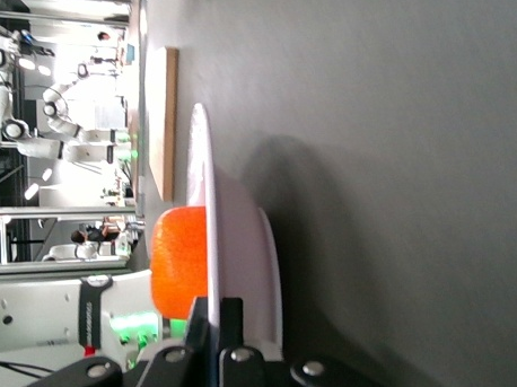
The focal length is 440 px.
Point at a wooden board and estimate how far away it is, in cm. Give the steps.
Position in the image: (160, 75)
Opposite edges: (157, 187), (162, 47)
Apparent size = √((162 − 157)² + (187 − 47)²) = 140 px
Physical size ≈ 23.2 cm
Distance = focal length × physical size / apparent size = 440 × 23.2 / 140 = 72.9 cm
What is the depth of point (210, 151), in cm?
19.0
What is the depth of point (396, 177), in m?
0.134
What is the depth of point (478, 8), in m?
0.104
